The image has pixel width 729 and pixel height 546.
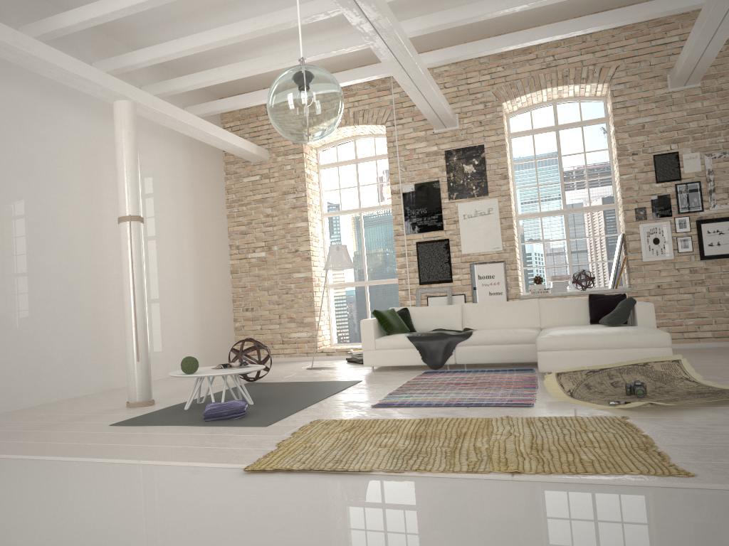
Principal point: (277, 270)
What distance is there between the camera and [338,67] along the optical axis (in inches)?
410

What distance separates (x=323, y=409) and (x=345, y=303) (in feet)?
19.3

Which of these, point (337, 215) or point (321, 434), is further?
point (337, 215)

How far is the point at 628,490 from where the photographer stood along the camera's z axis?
2.72 metres

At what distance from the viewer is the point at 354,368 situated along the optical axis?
28.5 ft

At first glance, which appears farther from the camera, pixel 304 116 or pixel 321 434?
pixel 321 434

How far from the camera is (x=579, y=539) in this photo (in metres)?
2.23

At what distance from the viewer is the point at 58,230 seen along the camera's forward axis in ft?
24.6

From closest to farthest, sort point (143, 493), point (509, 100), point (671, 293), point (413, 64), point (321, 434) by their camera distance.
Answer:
point (143, 493) < point (321, 434) < point (413, 64) < point (671, 293) < point (509, 100)

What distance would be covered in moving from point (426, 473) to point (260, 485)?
2.70 feet

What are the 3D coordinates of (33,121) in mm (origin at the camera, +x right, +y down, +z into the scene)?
(-2803, -1701, 7293)

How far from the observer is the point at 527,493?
279cm

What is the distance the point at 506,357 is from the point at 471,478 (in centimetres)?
461

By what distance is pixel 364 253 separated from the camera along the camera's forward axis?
1099 cm

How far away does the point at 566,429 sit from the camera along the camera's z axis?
389cm

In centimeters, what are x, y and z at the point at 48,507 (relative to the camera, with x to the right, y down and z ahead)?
(-111, 115, 308)

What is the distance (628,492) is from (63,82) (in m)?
6.42

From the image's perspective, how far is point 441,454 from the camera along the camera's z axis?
3.48m

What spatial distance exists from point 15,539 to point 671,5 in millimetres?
8684

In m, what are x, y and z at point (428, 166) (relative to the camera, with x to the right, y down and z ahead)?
(2.37, -1.61, 9.91)

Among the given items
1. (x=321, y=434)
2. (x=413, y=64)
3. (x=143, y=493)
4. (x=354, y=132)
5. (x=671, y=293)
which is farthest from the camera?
(x=354, y=132)

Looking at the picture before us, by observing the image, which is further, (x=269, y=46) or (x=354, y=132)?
(x=354, y=132)

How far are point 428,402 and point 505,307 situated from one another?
3.34m
